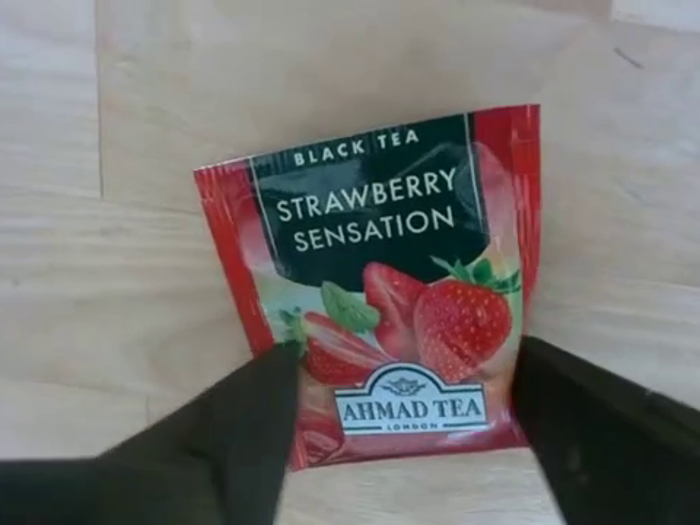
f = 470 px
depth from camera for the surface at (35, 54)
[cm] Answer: That's 8.2cm.
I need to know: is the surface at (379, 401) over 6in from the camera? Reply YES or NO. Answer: NO
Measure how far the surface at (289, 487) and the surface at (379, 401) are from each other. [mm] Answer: Estimated: 40mm.
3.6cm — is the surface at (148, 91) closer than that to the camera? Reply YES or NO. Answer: NO
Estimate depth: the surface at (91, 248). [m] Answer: Estimated at 0.094m.
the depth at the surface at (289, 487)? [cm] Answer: 11.0cm.
